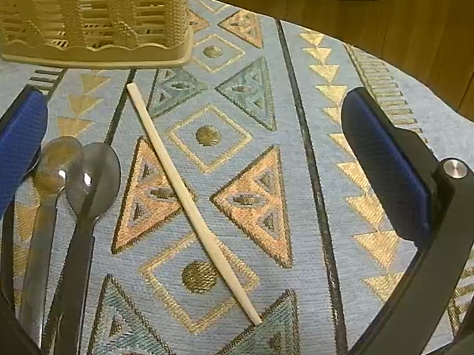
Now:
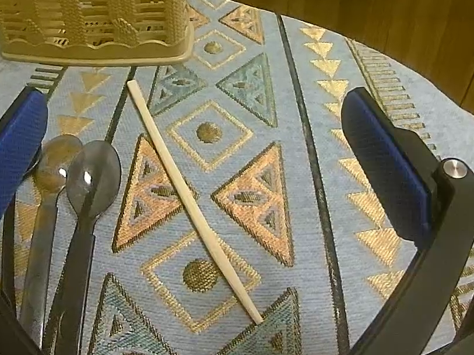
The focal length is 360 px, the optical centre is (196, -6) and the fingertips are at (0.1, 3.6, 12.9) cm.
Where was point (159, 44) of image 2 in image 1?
[158, 47]
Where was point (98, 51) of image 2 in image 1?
[97, 53]
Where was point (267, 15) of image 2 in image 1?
[265, 19]
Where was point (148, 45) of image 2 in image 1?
[147, 48]
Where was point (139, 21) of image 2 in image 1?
[138, 24]
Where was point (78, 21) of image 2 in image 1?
[78, 23]
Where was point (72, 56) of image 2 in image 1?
[72, 58]
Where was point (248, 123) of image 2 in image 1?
[247, 126]
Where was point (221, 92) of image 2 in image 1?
[220, 96]
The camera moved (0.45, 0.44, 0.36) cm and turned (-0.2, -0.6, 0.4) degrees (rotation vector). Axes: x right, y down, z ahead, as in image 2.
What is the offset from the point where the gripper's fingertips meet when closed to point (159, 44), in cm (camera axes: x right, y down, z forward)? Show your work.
Same point in image 1: (158, 47)
Lens distortion: small
With the camera's turn undone = (158, 47) rotated by (0.2, 0.6, -0.4) degrees = (162, 46)
Disparity in x = 162 - 159 = 3 px, too small to triangulate
Depth ≈ 29.3 cm
Right of the camera = (x - centre x) · depth / focal length = (159 - 196) · 29.3 / 360 = -3.0 cm
Down from the camera = (y - centre y) · depth / focal length = (44 - (-6)) · 29.3 / 360 = 4.1 cm
From the fingertips = (right, down, depth) - fingertips = (-3.0, 4.1, 29.3) - (0.1, 3.6, 12.9) = (-3.1, 0.5, 16.4) cm
Between the fingers? no
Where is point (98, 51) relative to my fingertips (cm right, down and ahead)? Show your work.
Same point in image 1: (97, 53)
Lens distortion: small
With the camera's turn undone = (97, 53) rotated by (0.2, 0.6, -0.4) degrees = (102, 52)
Disparity in x = 102 - 98 = 4 px, too small to triangulate
Depth ≈ 29.5 cm
Right of the camera ≈ -8.4 cm
Down from the camera ≈ 4.8 cm
From the fingertips = (right, down, depth) - fingertips = (-8.4, 4.8, 29.5) - (0.1, 3.6, 12.9) = (-8.5, 1.2, 16.6) cm
Between the fingers? no
